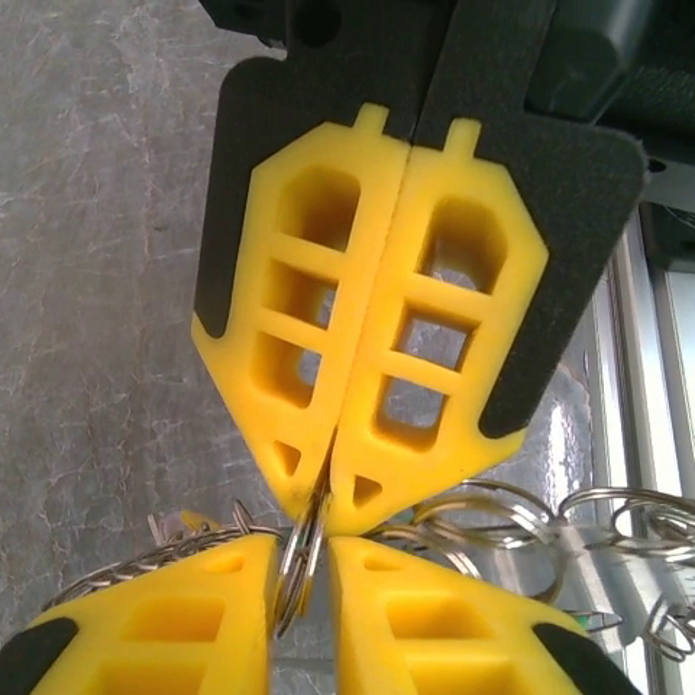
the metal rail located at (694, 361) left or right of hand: Right
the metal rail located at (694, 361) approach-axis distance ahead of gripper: 17.4 cm
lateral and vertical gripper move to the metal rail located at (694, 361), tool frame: Right: 18.7 cm, then down: 5.1 cm
